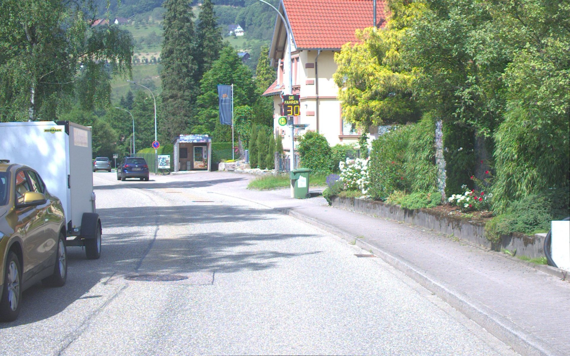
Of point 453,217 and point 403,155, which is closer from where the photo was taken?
point 453,217

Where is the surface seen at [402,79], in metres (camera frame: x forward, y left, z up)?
(25.96, -3.05, 2.40)

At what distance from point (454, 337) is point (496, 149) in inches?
364

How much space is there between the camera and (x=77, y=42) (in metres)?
53.2

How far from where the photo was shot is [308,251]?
1680cm

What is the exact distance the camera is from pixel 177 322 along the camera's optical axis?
9.58 m

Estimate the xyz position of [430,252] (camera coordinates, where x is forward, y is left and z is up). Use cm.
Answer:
(1541, -224, -117)

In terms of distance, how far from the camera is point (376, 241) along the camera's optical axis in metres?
17.6

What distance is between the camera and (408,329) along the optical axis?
30.3ft

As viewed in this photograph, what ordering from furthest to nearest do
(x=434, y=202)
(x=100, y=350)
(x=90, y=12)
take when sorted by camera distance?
1. (x=90, y=12)
2. (x=434, y=202)
3. (x=100, y=350)

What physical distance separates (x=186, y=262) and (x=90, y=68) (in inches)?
1491

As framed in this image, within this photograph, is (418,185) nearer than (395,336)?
No

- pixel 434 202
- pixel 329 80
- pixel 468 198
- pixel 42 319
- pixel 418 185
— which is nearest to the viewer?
pixel 42 319

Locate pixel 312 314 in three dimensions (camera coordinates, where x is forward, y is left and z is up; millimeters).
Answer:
(10146, -290, -1385)

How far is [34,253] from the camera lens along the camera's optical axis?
10254mm

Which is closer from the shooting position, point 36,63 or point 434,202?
point 434,202

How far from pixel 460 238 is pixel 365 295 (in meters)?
5.72

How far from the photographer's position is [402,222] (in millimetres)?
21793

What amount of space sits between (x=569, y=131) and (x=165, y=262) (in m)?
6.08

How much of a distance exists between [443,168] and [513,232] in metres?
7.28

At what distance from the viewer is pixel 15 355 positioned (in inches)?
315

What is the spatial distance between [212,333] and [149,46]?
146 ft

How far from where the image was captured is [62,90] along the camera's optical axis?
5174cm
